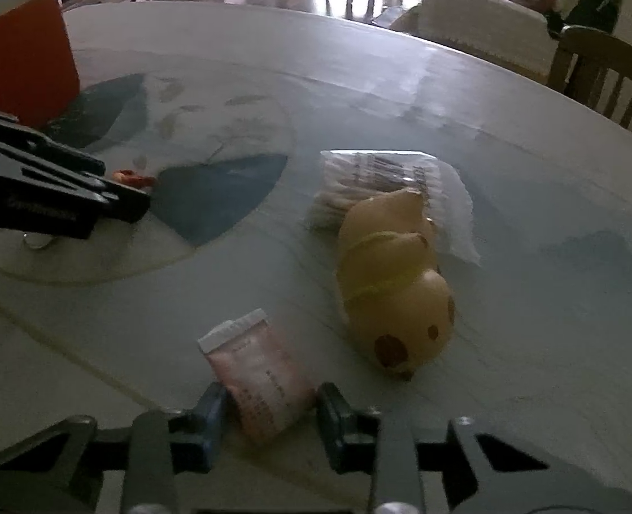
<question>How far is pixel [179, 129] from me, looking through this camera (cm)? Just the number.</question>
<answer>27.9</answer>
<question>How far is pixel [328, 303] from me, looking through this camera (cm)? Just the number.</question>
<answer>19.7</answer>
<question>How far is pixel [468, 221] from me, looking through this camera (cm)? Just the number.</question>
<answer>23.5</answer>
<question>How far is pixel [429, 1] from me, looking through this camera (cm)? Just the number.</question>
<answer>141.0</answer>
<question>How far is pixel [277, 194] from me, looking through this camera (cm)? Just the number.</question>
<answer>24.1</answer>
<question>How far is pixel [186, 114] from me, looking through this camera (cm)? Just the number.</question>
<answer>29.3</answer>
